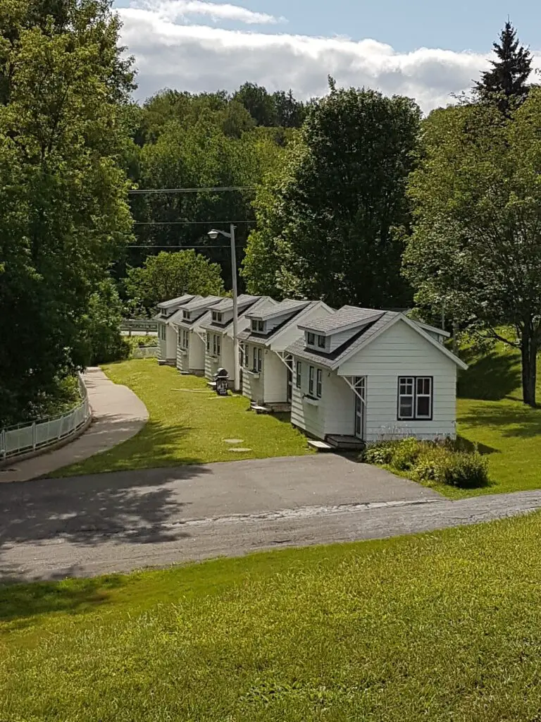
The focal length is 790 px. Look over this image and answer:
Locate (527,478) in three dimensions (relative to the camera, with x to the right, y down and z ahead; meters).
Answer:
(6.69, 3.05, 20.59)

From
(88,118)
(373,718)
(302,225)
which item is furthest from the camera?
(302,225)

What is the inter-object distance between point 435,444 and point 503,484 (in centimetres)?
421

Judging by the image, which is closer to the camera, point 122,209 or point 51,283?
point 51,283

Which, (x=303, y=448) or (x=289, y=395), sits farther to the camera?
(x=289, y=395)

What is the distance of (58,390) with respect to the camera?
109 ft

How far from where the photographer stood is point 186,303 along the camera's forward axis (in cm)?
5622

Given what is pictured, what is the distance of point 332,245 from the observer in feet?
148

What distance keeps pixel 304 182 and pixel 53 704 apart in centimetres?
4130

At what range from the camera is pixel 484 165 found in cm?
3103

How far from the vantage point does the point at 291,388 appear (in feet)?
103

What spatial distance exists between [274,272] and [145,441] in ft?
111

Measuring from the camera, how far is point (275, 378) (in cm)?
3431

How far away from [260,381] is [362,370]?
1040cm

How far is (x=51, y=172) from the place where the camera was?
2789 centimetres

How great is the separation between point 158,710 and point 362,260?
125 feet

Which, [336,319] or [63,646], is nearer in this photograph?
[63,646]

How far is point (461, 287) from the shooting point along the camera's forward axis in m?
33.6

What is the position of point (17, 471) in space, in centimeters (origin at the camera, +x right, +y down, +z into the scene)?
(-740, 323, 2320)

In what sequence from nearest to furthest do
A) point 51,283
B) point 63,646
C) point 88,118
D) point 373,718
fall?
1. point 373,718
2. point 63,646
3. point 51,283
4. point 88,118

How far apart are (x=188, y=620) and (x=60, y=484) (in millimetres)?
11914

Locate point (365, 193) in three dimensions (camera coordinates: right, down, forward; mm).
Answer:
(5481, -9607, 45500)

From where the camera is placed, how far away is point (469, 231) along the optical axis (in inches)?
1277
